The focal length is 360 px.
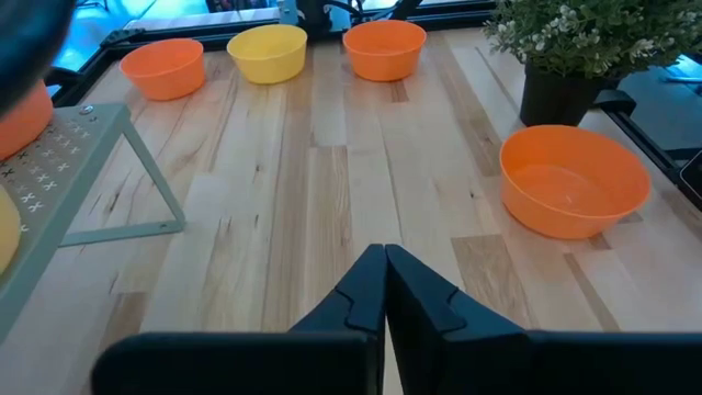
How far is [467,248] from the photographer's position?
0.311 meters

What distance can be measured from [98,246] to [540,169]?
446 millimetres

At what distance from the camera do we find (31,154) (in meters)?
0.215

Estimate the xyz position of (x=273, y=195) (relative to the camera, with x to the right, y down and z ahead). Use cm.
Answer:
(-8.3, -0.5, 37.0)

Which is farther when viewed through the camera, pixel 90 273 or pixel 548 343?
pixel 90 273

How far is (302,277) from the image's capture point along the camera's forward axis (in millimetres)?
302

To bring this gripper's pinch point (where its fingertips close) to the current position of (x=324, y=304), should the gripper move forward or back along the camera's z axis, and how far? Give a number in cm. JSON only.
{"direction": "back", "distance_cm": 4.1}

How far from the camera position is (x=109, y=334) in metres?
0.278

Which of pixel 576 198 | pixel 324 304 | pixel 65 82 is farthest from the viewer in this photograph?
pixel 65 82

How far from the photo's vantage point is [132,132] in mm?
268

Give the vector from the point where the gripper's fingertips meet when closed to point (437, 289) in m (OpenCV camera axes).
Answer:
(0.008, 0.000, -0.035)

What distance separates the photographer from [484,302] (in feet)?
0.906

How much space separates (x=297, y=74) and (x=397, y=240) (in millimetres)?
343

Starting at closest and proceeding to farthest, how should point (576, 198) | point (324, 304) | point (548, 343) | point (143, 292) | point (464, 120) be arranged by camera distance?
point (548, 343), point (324, 304), point (143, 292), point (576, 198), point (464, 120)

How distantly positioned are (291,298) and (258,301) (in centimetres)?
2.7

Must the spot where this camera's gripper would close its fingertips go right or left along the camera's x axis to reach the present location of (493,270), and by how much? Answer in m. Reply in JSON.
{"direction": "right", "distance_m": 0.106}

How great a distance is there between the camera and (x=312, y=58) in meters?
0.575

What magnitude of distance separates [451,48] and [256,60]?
30.7 centimetres

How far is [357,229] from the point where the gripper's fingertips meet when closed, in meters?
0.224

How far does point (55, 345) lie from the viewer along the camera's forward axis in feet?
0.900

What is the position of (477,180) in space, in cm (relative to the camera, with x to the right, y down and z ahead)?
(12.8, -2.1, 36.6)

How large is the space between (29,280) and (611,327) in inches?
13.99

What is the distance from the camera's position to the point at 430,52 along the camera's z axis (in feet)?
1.861

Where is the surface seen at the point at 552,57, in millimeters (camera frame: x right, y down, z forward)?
(177, -127, 313)

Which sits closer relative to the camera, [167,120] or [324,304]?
[324,304]

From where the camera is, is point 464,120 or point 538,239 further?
point 464,120

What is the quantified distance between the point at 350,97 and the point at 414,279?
1.448ft
